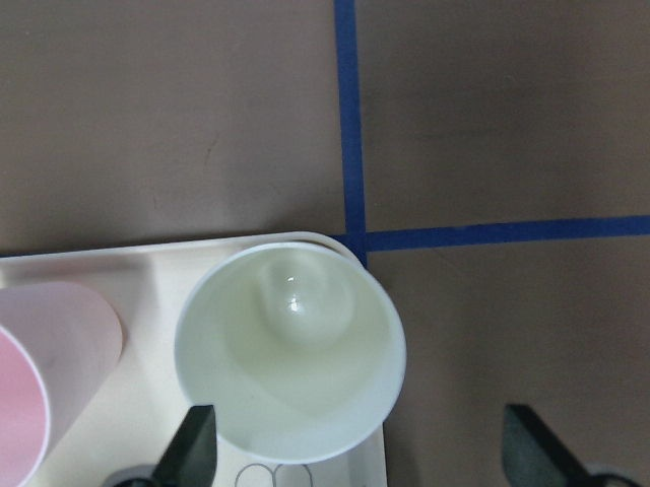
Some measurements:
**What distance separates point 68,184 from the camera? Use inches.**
about 8.9 inches

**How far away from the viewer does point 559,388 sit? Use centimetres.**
about 24.2 centimetres

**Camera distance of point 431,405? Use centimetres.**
about 24.2 centimetres

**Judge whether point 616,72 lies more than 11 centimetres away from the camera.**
yes

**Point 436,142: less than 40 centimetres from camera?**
yes

